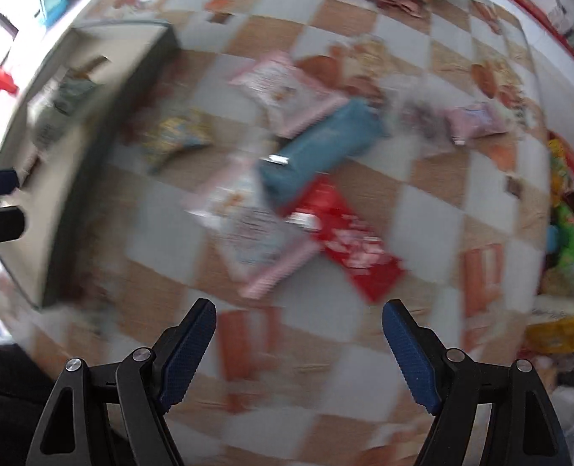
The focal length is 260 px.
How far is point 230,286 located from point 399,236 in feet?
0.436

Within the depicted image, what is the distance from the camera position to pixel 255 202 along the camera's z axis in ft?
0.555

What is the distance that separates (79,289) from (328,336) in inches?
9.14

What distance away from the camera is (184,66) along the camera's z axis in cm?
19.9

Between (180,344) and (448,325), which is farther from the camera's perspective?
(448,325)

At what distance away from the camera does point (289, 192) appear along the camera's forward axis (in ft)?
0.594

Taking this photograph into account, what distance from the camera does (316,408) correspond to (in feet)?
0.587

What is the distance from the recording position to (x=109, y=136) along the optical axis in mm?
180

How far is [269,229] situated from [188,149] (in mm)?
98

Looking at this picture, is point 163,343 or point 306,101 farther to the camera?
point 306,101

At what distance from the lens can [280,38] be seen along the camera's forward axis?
7.91 inches

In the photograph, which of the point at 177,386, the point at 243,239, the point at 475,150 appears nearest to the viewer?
the point at 177,386

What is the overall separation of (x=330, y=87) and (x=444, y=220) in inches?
5.87

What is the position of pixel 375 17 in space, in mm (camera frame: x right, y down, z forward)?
(95, -240, 203)

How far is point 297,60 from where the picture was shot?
0.651ft

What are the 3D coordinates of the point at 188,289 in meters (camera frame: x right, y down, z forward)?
(-0.076, 0.043, 0.186)

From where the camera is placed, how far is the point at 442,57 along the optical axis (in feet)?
0.656

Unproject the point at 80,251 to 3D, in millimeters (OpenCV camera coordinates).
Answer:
(-196, 17, 189)

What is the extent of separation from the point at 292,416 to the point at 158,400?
0.170 m

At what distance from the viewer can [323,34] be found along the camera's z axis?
20.1 cm

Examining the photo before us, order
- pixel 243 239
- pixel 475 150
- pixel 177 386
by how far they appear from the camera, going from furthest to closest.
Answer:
1. pixel 475 150
2. pixel 243 239
3. pixel 177 386

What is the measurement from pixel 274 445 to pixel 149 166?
0.874ft
